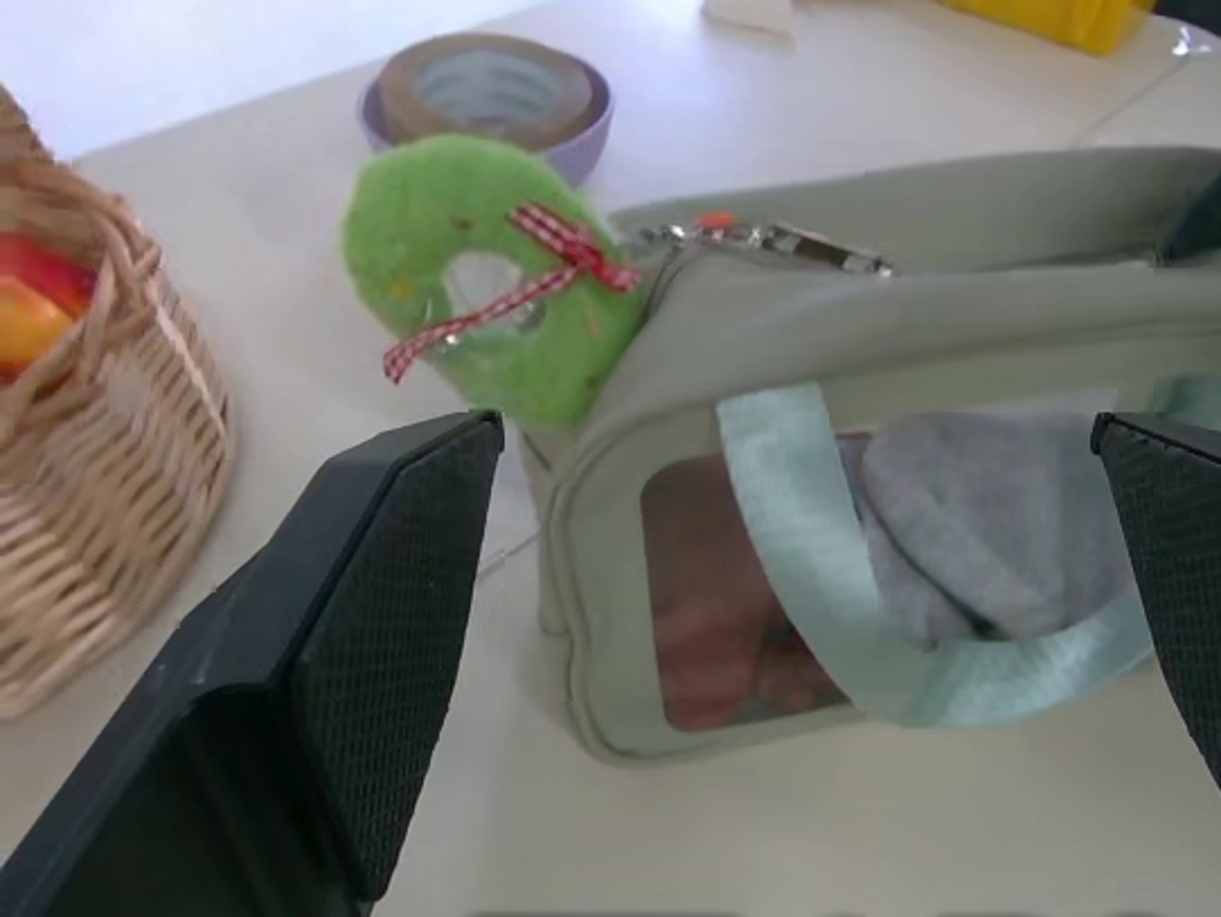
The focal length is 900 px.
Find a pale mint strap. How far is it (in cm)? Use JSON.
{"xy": [782, 460], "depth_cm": 19.4}
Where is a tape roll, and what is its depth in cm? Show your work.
Position in the image: (507, 88)
Opposite edges: (377, 85), (595, 96)
Size in pixels = sqrt((595 - 377)^2 + (96 - 85)^2) = 218 px
Physical size ≈ 11.1 cm
Depth = focal length * physical size / size in pixels = 900 * 11.1 / 218 = 45.8 cm
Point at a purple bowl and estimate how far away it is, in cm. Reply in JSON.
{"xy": [573, 156], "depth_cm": 45.8}
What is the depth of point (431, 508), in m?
0.08
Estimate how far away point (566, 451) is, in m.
0.20
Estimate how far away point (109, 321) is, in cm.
27.2
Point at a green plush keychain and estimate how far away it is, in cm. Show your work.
Position in the image: (458, 219)
Opposite edges: (345, 227), (638, 323)
Size in pixels = sqrt((638 - 345)^2 + (323 - 227)^2) = 308 px
Physical size ≈ 6.7 cm
Depth = focal length * physical size / size in pixels = 900 * 6.7 / 308 = 19.6 cm
